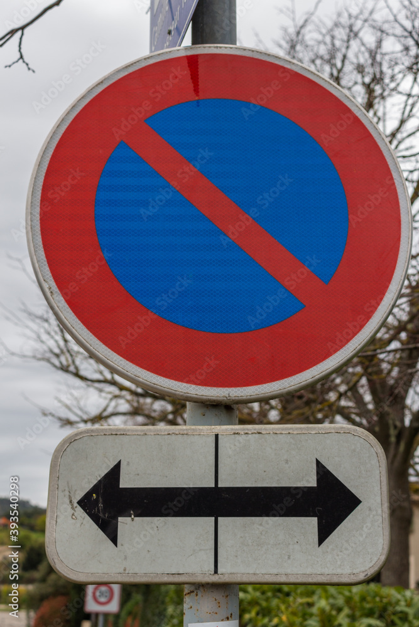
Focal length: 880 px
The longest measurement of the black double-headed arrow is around 0.5 metres.
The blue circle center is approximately 0.4 metres in width.
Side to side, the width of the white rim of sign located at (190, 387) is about 0.7 metres.
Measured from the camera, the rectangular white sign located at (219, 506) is 1.4 metres away.
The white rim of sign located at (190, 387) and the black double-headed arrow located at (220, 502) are 0.2 metres apart.
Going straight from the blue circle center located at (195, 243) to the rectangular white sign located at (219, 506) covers 0.5 metres.
